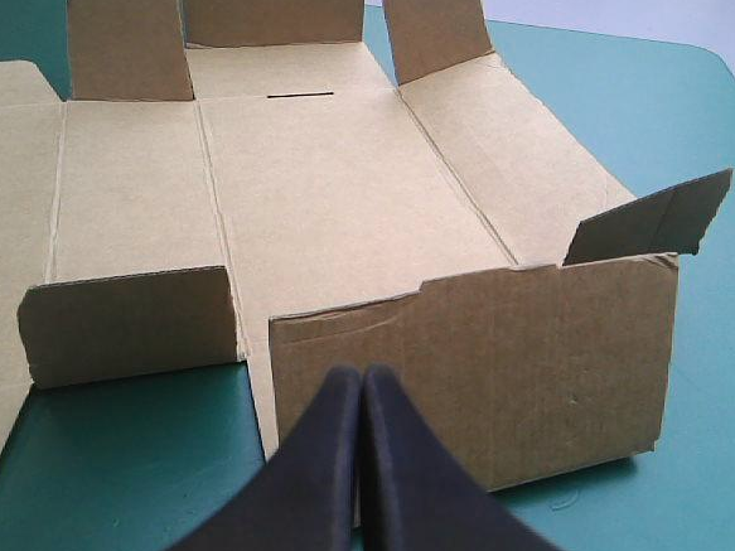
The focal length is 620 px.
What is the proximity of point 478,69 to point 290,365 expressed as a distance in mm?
419

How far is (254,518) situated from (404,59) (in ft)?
1.705

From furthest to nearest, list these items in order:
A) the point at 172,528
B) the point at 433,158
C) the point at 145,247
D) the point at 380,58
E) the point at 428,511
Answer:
the point at 380,58 → the point at 433,158 → the point at 145,247 → the point at 172,528 → the point at 428,511

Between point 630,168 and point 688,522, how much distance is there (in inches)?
11.84

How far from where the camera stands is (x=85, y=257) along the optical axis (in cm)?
37.0

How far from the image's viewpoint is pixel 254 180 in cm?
44.4

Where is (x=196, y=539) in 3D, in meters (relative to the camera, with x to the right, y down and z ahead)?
(-0.018, 0.027, 0.067)

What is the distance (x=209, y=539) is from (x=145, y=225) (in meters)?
0.359

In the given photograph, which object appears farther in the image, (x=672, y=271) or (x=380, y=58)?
(x=380, y=58)

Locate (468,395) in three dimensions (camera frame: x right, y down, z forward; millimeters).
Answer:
(42, 50, 265)

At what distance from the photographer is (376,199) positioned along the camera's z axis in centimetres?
44.2

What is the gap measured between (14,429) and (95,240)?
131 millimetres

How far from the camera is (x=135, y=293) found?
0.262m

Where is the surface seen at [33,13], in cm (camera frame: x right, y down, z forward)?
(-32.6, -25.6, 59.5)

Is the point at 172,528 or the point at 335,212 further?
the point at 335,212

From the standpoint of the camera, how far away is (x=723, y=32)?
747mm

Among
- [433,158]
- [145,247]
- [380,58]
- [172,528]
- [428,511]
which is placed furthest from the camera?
[380,58]

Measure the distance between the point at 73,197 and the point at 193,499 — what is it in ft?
0.763

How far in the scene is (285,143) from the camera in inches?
19.00

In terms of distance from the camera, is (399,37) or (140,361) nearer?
(140,361)

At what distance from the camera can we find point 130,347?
0.960 ft

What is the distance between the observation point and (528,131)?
51.3 cm

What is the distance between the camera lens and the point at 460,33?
53.5 centimetres
